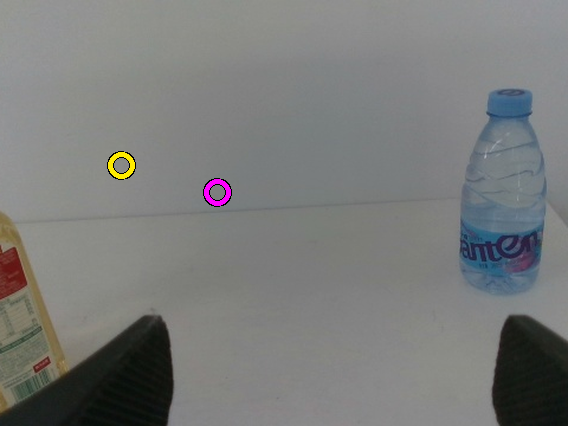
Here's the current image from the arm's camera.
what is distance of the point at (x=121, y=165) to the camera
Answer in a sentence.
The camera depth at the point at (x=121, y=165) is 63.7 centimeters.
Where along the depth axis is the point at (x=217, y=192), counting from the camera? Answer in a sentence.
The estimated depth of the point at (x=217, y=192) from the camera is 64.3 centimeters.
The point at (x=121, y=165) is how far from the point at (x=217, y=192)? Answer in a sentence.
In the real scene, the point at (x=217, y=192) and the point at (x=121, y=165) are separated by 11.6 centimeters, point to point.
